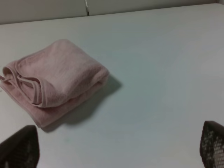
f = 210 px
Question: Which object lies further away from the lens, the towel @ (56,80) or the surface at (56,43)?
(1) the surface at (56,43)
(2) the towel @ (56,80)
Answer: 1

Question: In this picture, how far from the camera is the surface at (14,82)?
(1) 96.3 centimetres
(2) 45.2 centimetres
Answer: 2

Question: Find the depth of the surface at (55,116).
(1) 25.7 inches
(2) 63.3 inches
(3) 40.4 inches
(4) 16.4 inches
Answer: 4

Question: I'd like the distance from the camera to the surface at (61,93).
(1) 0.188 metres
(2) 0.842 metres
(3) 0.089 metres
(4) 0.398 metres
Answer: 4

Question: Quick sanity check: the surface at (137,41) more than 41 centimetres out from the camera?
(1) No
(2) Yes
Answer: 2

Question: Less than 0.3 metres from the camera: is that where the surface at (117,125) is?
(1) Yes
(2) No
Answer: 2

